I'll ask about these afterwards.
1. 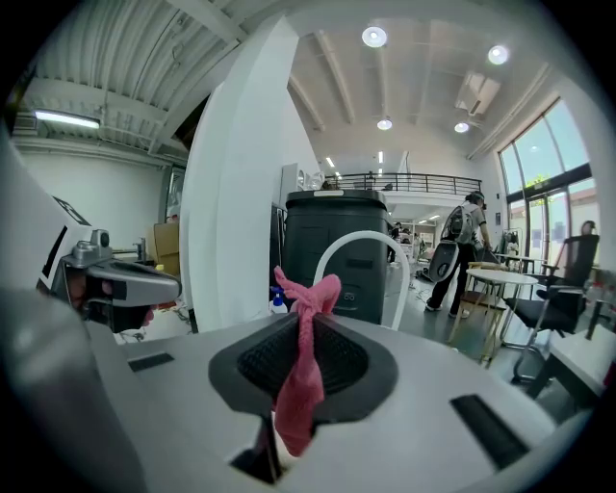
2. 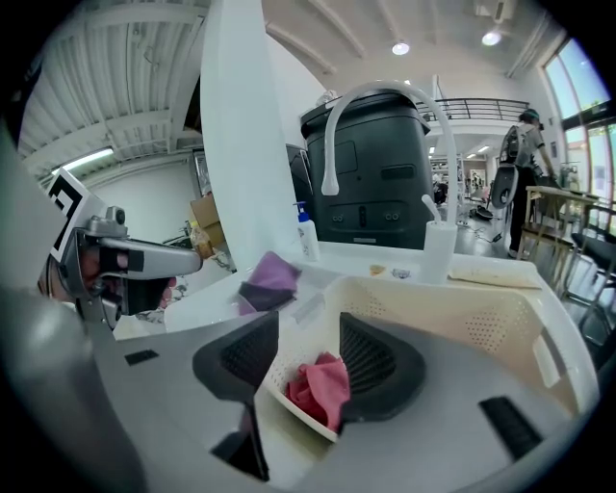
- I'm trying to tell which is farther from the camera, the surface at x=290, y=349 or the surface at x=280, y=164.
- the surface at x=280, y=164
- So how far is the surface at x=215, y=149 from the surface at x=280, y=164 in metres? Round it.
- 0.23 m
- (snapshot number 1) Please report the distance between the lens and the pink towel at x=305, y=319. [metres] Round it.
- 0.10 m
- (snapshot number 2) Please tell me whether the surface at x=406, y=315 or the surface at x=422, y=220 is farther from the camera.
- the surface at x=422, y=220
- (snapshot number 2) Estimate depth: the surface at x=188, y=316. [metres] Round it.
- 0.24 m
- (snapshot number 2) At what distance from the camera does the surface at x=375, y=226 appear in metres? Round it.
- 0.55 m
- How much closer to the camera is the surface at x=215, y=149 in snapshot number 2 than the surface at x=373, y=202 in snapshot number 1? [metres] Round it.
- 0.21 m
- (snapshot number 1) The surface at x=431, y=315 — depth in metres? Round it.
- 1.35 m
